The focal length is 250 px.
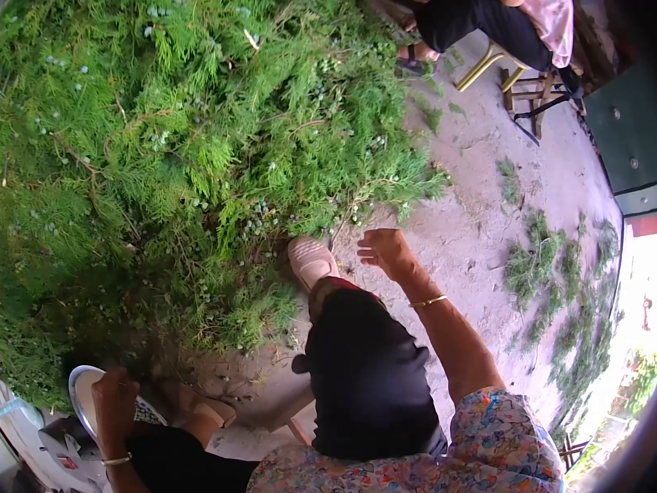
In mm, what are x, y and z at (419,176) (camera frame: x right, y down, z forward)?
(264, -196, 667)

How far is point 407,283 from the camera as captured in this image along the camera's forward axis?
15.56 inches

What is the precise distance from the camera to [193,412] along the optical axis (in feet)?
1.57

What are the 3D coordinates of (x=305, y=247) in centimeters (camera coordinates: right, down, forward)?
(-5.4, 0.1, 58.2)

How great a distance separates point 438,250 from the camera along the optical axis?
0.67 metres

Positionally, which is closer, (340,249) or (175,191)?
(175,191)

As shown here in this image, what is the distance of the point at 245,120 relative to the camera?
1.626 ft

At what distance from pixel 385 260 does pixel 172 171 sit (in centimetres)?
44.6

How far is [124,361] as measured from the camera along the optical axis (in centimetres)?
54.2

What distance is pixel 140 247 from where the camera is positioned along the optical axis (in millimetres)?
535

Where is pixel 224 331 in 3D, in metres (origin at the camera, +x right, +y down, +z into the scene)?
(-0.259, 0.221, 0.580)

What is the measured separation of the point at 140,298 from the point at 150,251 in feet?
0.48

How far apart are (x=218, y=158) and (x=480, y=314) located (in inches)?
33.60

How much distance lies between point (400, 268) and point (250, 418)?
1.997 feet

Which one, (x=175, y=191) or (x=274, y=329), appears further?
(x=274, y=329)

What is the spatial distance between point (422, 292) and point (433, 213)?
371 millimetres

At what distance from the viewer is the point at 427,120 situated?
68.4 centimetres

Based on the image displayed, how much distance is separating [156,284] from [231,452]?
59.8cm

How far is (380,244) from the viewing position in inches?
17.34

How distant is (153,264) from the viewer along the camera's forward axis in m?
0.55
